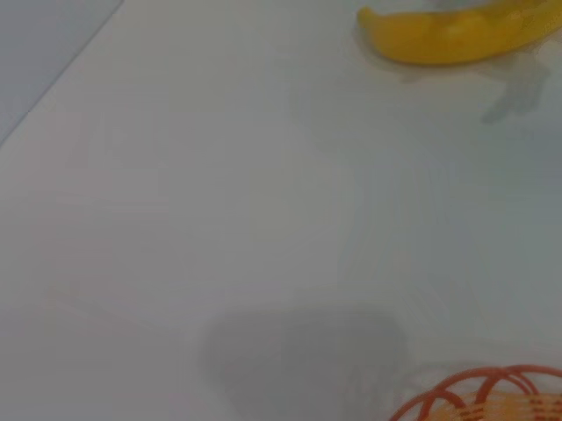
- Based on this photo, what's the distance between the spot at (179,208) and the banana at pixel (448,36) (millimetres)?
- That's roughly 237 millimetres.
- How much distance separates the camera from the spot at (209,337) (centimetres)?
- I'd say 30 centimetres.
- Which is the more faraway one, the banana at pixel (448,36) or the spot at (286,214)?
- Probably the banana at pixel (448,36).
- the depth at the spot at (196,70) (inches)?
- About 18 inches.
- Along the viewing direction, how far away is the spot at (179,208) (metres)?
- Approximately 0.37 metres.
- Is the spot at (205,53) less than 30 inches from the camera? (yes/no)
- yes
